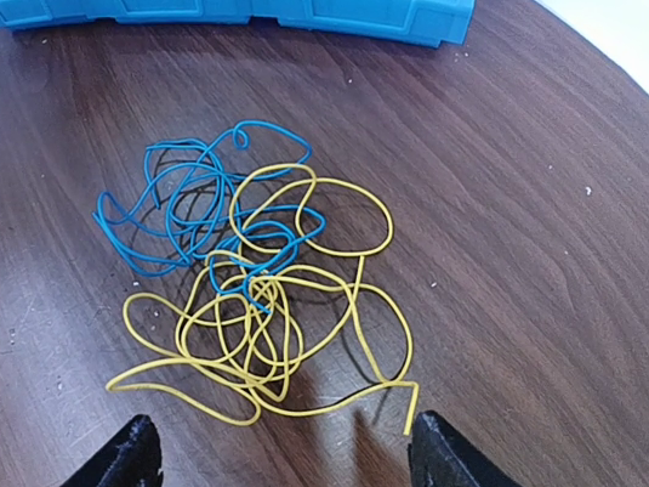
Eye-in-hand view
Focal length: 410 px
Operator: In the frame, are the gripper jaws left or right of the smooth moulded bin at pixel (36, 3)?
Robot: Right.
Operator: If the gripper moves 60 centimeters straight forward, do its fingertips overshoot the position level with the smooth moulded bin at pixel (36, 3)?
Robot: Yes.
